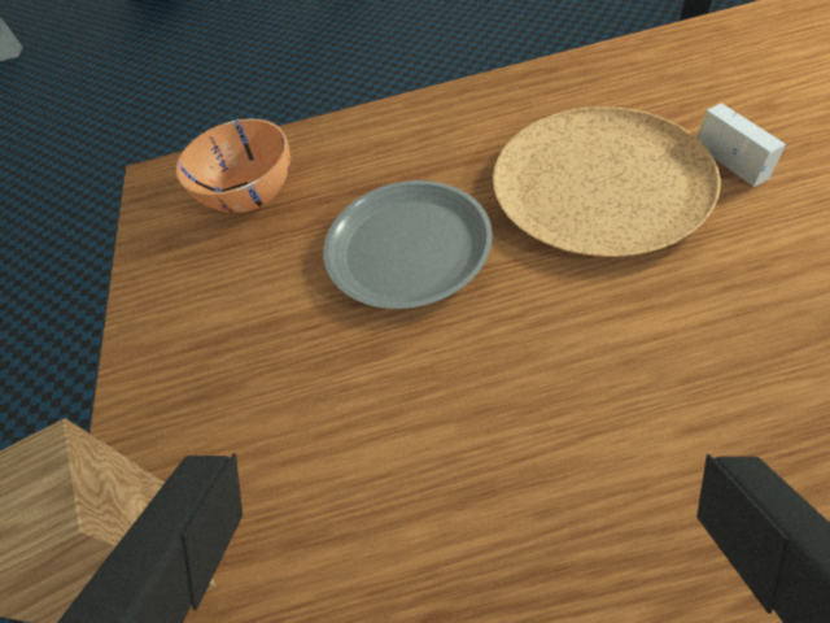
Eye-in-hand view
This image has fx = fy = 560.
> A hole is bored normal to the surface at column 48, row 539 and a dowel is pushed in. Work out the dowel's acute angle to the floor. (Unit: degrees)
89 degrees
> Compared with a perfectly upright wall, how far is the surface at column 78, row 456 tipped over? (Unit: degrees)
0 degrees
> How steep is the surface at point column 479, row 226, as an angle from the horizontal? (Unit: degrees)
38 degrees
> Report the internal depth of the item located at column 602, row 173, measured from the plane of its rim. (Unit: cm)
1.1 cm
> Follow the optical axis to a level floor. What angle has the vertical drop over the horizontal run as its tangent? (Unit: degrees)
54 degrees
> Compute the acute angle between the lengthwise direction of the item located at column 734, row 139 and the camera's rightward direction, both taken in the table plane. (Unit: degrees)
63 degrees
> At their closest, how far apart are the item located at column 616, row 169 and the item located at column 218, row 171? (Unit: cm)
17.8 cm
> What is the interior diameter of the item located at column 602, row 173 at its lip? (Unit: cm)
17.2 cm
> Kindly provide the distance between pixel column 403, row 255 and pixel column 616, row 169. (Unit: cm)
19.5 cm
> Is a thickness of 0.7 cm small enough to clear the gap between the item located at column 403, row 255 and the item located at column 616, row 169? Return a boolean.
true
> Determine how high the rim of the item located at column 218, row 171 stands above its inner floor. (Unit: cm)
4.0 cm
